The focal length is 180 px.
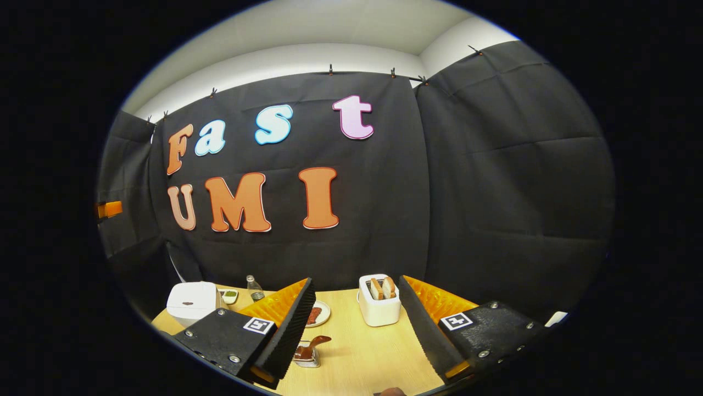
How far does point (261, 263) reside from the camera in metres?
0.78

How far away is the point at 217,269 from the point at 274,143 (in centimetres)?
88.7

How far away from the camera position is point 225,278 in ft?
2.46

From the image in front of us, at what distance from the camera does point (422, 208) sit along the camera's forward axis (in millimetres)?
875

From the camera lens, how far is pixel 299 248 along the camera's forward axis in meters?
0.81

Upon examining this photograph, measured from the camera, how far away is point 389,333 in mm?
440

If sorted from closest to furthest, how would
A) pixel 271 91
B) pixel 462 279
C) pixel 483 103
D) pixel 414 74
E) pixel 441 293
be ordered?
1. pixel 441 293
2. pixel 483 103
3. pixel 462 279
4. pixel 271 91
5. pixel 414 74

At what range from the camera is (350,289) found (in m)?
0.87

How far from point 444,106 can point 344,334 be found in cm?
123.2

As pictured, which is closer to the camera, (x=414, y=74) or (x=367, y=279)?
(x=367, y=279)

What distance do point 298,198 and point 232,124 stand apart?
1.952ft

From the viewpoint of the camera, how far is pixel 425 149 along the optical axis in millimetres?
850

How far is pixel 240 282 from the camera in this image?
0.77 meters

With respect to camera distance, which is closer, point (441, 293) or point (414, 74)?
point (441, 293)

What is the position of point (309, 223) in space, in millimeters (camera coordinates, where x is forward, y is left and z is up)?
(801, 204, -114)

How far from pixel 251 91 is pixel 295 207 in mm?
796

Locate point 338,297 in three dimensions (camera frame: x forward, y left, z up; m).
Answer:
(0.726, 0.068, -0.516)

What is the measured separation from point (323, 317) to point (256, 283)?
307 mm

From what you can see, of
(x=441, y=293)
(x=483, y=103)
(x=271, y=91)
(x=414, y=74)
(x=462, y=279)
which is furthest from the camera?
(x=414, y=74)

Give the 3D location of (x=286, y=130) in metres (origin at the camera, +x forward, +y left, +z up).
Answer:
(0.735, 0.319, 0.389)

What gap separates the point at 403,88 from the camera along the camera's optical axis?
810 mm

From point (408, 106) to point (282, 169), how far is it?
775 millimetres

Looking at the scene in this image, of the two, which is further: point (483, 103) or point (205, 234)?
point (205, 234)
